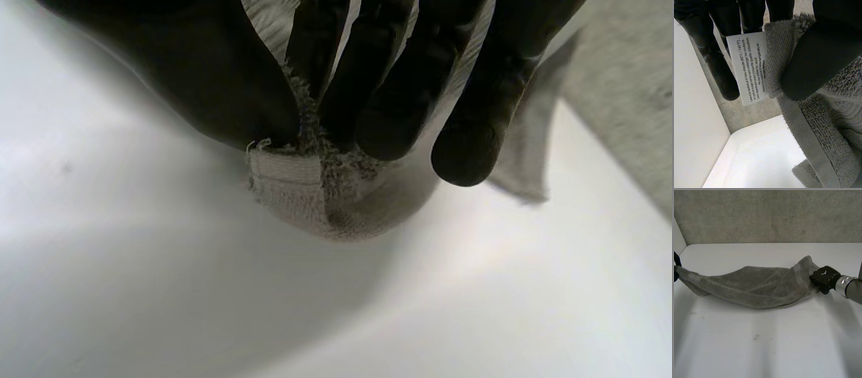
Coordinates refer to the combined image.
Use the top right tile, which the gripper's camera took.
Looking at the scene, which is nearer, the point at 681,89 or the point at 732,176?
the point at 732,176

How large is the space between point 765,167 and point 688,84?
35.5 cm

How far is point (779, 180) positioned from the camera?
0.30 metres

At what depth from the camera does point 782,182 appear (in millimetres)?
290

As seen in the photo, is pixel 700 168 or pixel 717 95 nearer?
pixel 700 168

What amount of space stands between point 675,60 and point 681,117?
0.608 feet

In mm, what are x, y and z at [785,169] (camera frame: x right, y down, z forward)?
(36, 160, 320)

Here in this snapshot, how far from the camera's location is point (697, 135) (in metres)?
0.45

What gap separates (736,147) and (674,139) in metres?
0.22

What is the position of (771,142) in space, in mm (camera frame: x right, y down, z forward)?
(10, 146, 464)

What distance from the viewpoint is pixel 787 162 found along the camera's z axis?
341 mm

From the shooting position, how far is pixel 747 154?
0.45 metres

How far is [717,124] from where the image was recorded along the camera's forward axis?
0.61 m

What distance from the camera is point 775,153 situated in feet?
1.30

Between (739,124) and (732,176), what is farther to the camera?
(739,124)

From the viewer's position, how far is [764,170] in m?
0.34

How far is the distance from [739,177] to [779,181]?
0.11 m
